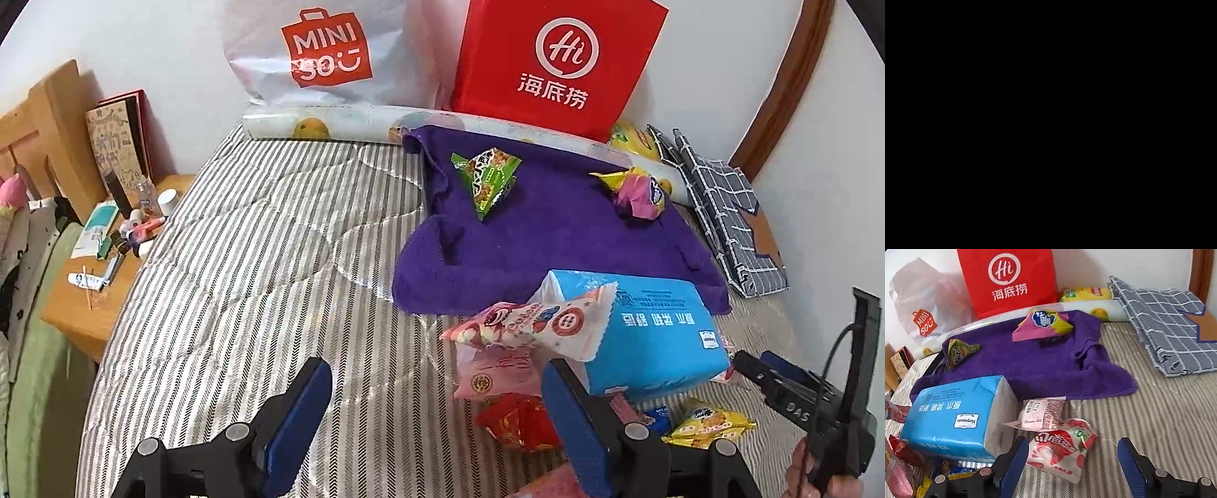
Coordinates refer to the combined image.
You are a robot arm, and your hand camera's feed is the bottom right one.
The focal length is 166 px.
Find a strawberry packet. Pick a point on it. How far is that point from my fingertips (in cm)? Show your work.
Where the fingertips would meet: at (1074, 442), depth ≈ 12.9 cm
Strawberry packet: at (1061, 451), depth ≈ 14.2 cm
Forward = object depth − fingertip depth = 14.2 − 12.9 = 1.3 cm
Right of the fingertips ≈ -1.1 cm
Down from the fingertips ≈ 1.1 cm
Distance = √(forward² + right² + down²) = √(1.3² + (-1.1)² + 1.1²) = 2.0 cm
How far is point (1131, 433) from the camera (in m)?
0.171
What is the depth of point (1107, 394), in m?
0.204
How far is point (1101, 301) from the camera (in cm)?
33.0
